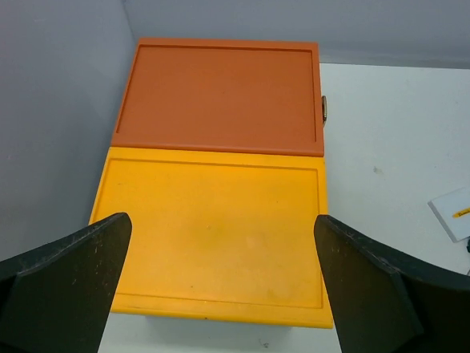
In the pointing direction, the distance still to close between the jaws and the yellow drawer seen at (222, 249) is 5.5 centimeters.
